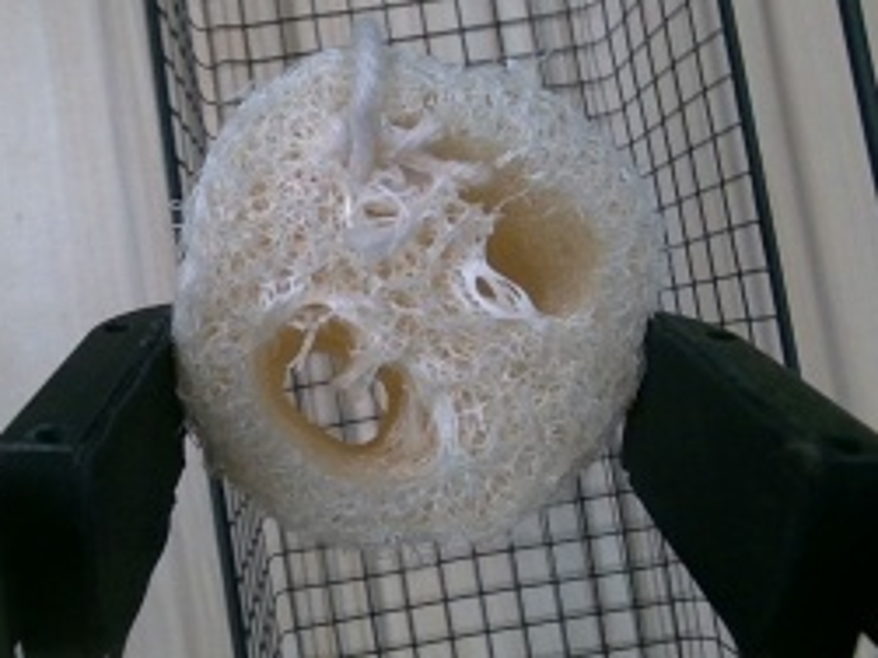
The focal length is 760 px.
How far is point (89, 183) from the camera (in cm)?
26.7
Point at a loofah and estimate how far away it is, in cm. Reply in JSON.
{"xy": [421, 239], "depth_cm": 8.5}
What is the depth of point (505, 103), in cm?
8.5
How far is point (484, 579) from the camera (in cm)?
26.0
